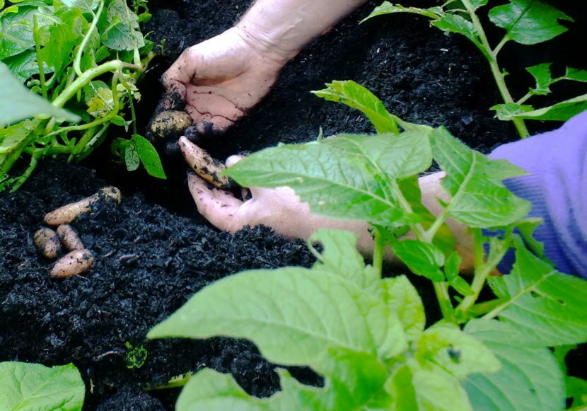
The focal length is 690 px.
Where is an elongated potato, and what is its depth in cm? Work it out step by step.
Pixel: (81, 206)
Endpoints: (44, 221), (119, 190)
Span in the image = √((119 − 44)² + (221 − 190)²) = 81 px
Real span ≈ 8.7 cm
Distance = focal length × real span ÷ span in the image = 690 × 8.7 ÷ 81 = 74.1 cm
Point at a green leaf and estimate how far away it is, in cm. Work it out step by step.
Pixel: (290, 316)
Endpoints: (152, 329), (400, 325)
Span in the image = √((400 − 152)² + (329 − 325)²) = 248 px
Real span ≈ 14.6 cm
Distance = focal length × real span ÷ span in the image = 690 × 14.6 ÷ 248 = 40.6 cm
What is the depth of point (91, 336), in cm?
65.3
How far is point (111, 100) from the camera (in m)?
0.798
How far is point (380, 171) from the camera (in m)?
0.494
